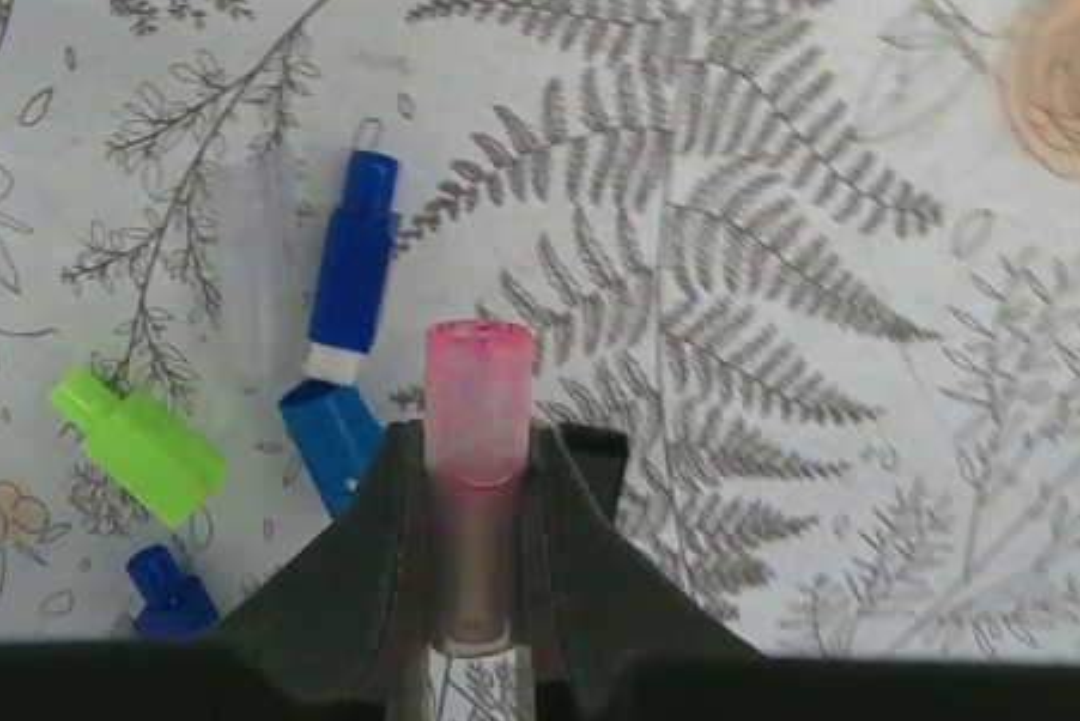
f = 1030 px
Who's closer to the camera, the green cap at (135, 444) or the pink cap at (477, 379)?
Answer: pink cap
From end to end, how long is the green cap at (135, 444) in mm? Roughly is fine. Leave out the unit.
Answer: 35
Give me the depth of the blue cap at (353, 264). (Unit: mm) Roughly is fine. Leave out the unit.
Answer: 178
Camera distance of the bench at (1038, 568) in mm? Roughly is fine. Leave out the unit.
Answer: 206
